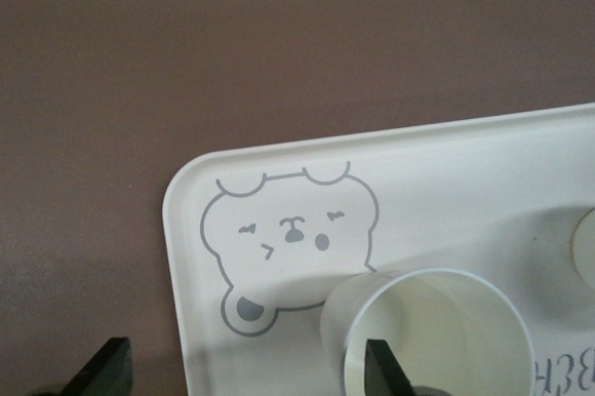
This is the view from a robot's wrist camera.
Taking max over x of the image's centre point and the tray at (487, 196), which would be picked, the centre or the object?

the object

Splitting the image down the middle, would the left piece hold more or less of the tray at (487, 196) than the right piece?

less

